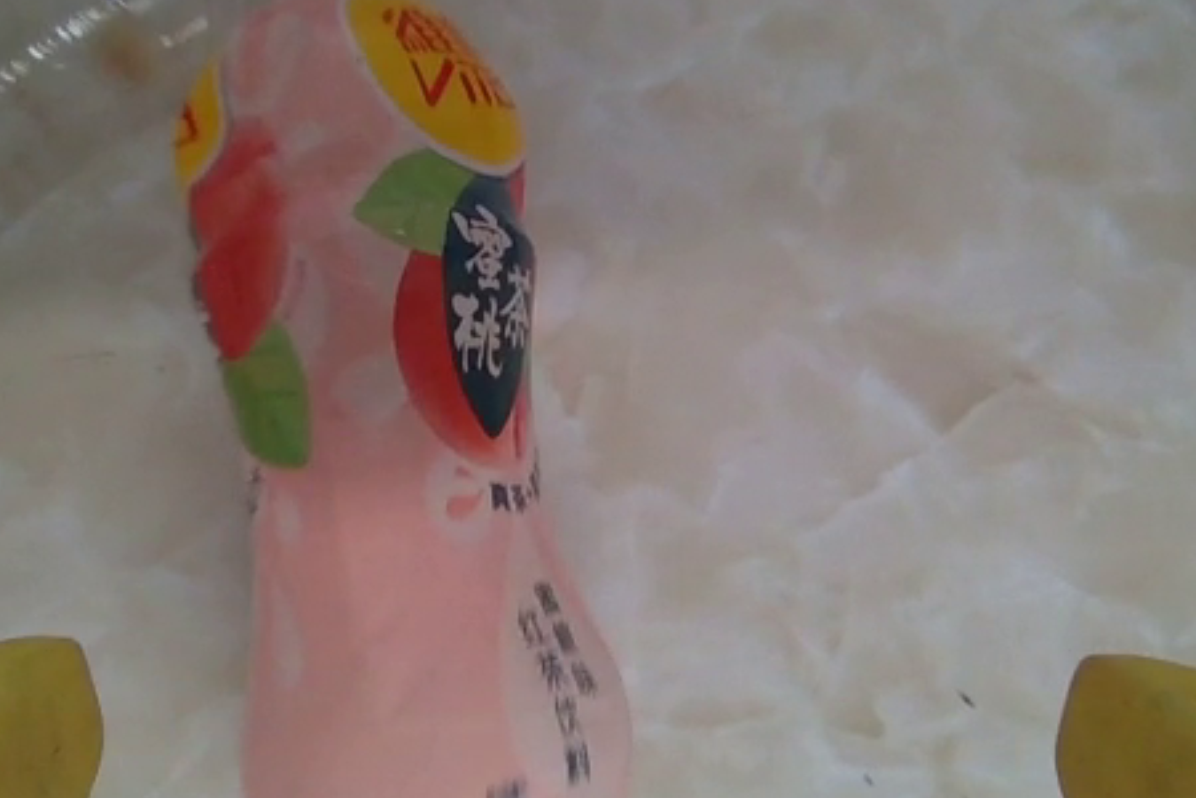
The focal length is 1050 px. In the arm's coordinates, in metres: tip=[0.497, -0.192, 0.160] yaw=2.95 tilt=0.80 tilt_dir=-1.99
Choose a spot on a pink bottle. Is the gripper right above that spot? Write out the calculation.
Pink bottle: at (407, 551)
Spot straight below the gripper: (471, 682)
Offset right in the picture ≈ -0.011 m
Offset up in the picture ≈ 0.019 m
Picture right, in the arm's axes = (cos(yaw), sin(yaw)) = (cos(2.95), sin(2.95)) = (-0.982, 0.190)
Picture up, in the arm's axes = (-sin(yaw), cos(yaw)) = (-0.190, -0.982)
Move = offset right × picture right + offset up × picture up = -0.011 × (-0.982, 0.190) + 0.019 × (-0.190, -0.982) = (0.007, -0.021) m
New position = tip + move = (0.497, -0.192) + (0.007, -0.021) = (0.504, -0.213) m
Distance to move = √(0.007² + (-0.021)²) = 0.022 m
Lined up (within 0.02 m)? 0.022 ≥ 0.02, so no
